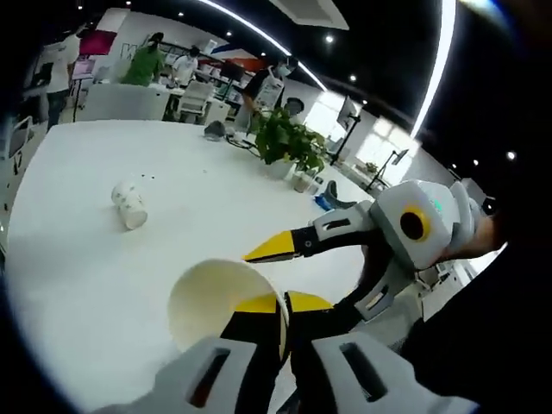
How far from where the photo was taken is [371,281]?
0.485ft

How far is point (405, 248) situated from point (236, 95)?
553.4cm

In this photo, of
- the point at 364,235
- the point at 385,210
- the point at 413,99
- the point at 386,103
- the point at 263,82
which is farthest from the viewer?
the point at 386,103

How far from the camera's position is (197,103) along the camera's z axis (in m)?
2.352

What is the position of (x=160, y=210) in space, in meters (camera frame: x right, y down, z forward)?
(-0.283, 0.010, 0.366)

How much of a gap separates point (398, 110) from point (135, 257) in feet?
18.845

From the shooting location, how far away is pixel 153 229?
31.6 centimetres

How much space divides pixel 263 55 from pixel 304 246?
6283mm

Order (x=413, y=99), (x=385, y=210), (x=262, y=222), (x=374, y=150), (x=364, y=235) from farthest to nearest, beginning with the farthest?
(x=374, y=150), (x=413, y=99), (x=262, y=222), (x=364, y=235), (x=385, y=210)

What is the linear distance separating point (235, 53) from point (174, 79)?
8.892 feet

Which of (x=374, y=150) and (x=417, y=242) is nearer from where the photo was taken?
(x=417, y=242)

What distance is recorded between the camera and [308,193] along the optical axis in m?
0.905

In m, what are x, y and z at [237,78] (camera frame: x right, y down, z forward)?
(-0.926, -2.793, 3.170)

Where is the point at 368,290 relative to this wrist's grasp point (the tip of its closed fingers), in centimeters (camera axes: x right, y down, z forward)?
(8.3, 2.6, 1.5)

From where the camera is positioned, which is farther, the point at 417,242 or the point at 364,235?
the point at 364,235

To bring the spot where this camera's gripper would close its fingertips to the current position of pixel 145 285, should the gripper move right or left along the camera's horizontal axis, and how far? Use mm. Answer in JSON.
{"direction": "left", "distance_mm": 223}

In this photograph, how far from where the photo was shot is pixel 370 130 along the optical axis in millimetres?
4776

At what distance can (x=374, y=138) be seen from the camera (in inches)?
186.95

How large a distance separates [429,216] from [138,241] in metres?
0.428

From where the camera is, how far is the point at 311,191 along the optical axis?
92.2 cm

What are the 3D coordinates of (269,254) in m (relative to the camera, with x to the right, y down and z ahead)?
(-0.009, 0.042, 0.156)

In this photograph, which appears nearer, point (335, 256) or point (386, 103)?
point (335, 256)

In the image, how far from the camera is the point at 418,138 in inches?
160.04

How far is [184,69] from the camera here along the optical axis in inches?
94.43

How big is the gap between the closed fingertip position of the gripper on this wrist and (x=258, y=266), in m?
0.282

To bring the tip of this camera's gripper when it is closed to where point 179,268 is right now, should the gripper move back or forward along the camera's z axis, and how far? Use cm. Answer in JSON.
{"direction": "forward", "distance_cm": 16.4}

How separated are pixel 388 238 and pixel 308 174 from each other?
0.748 m
